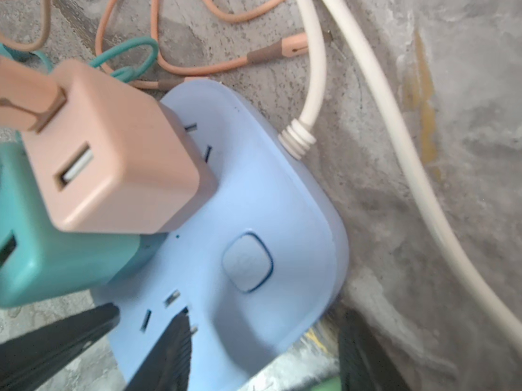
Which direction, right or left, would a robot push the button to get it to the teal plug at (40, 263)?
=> left
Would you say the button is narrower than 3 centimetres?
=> yes
